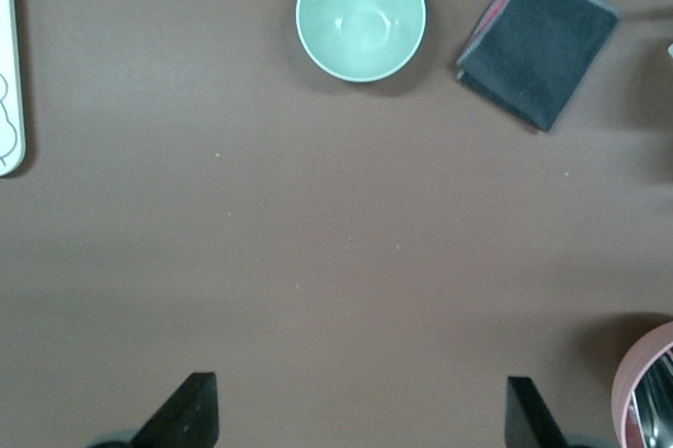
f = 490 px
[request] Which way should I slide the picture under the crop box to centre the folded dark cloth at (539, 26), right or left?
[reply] left
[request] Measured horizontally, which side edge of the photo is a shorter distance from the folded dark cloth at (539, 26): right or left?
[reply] right
